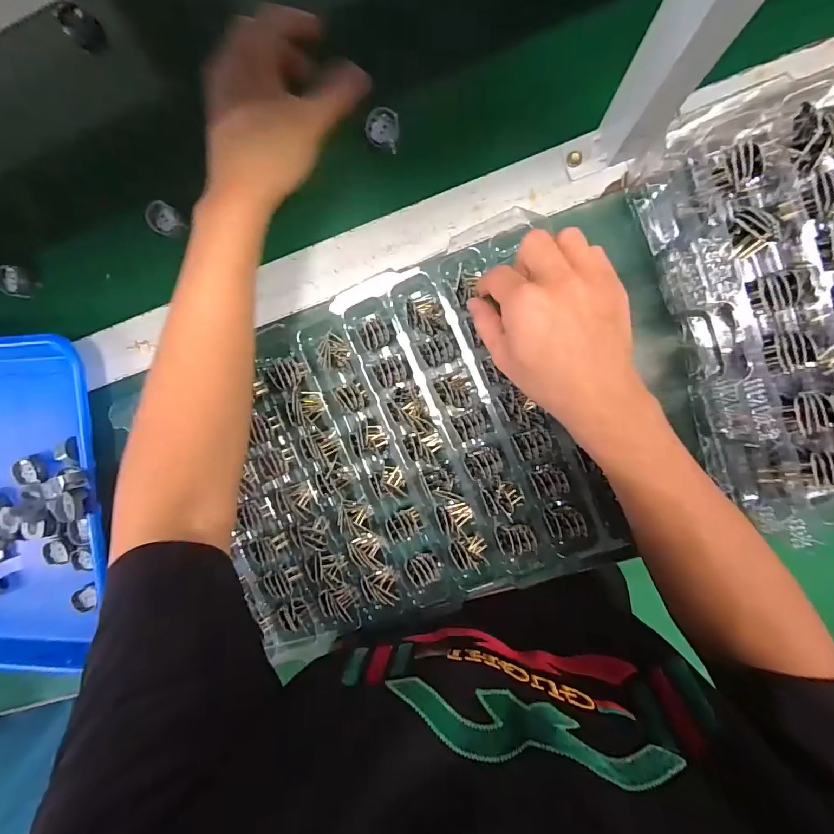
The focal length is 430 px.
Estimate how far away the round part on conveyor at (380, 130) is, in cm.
36.9
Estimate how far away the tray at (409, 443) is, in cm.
37.5
